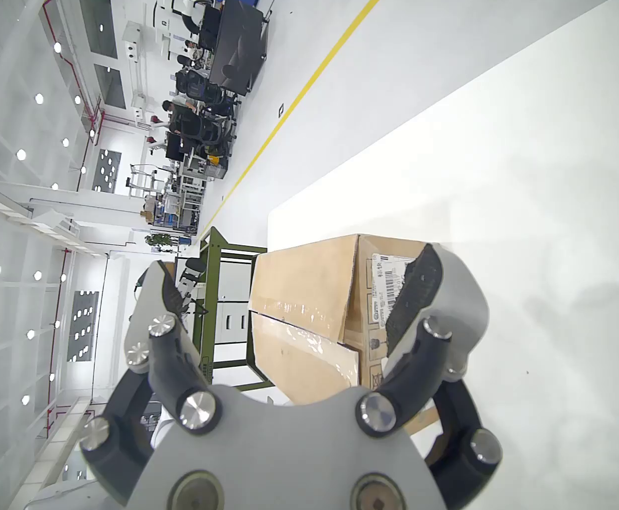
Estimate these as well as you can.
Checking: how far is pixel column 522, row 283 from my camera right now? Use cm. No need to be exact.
The camera is 26 cm from pixel column 522, row 283.

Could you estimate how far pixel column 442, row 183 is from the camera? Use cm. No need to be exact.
About 35 cm.

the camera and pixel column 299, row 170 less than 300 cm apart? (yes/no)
Yes.

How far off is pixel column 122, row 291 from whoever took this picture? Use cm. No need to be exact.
Roughly 550 cm.

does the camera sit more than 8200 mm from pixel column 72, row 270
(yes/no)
No.

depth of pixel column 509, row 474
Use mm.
Pixel column 509, row 474 sits about 255 mm away.

